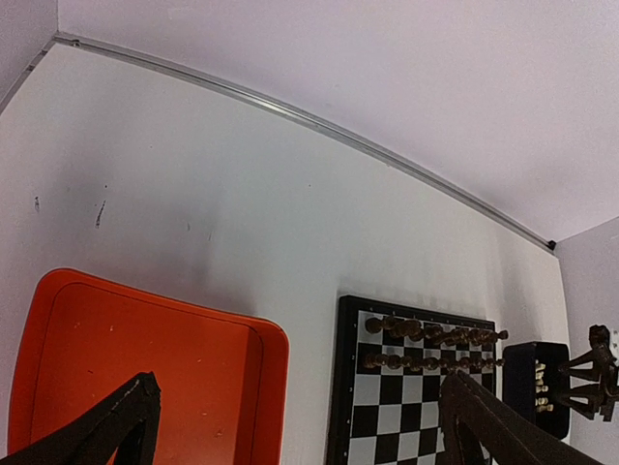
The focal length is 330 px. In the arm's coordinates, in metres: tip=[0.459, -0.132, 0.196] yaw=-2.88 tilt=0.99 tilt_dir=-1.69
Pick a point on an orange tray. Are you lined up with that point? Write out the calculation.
Orange tray: at (95, 331)
Where the gripper would land if it went straight down: (188, 377)
Gap right in the picture ≈ -0.080 m
Gap up in the picture ≈ 0.027 m
Picture right, in the arm's axes = (cos(yaw), sin(yaw)) = (cos(-2.88), sin(-2.88)) = (-0.966, -0.259)
Picture up, in the arm's axes = (-sin(yaw), cos(yaw)) = (0.259, -0.966)
Move = gap right · picture right + gap up · picture up = -0.080 · (-0.966, -0.259) + 0.027 · (0.259, -0.966) = (0.084, -0.005) m
Goal = tip + move = (0.459, -0.132) + (0.084, -0.005) = (0.543, -0.137) m
Length of the move = √(0.084² + (-0.005)²) = 0.084 m
Lined up (within 0.02 m)? 0.084 ≥ 0.02, so no
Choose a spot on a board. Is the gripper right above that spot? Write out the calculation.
Board: at (383, 407)
Where the gripper would land if it went straight down: (188, 377)
Gap right in the picture ≈ 0.188 m
Gap up in the picture ≈ -0.031 m
Picture right, in the arm's axes = (cos(yaw), sin(yaw)) = (cos(-2.88), sin(-2.88)) = (-0.966, -0.259)
Picture up, in the arm's axes = (-sin(yaw), cos(yaw)) = (0.259, -0.966)
Move = gap right · picture right + gap up · picture up = 0.188 · (-0.966, -0.259) + (-0.031) · (0.259, -0.966) = (-0.190, -0.019) m
Goal = tip + move = (0.459, -0.132) + (-0.190, -0.019) = (0.269, -0.151) m
Length of the move = √((-0.190)² + (-0.019)²) = 0.191 m
Lined up (within 0.02 m)? 0.191 ≥ 0.02, so no
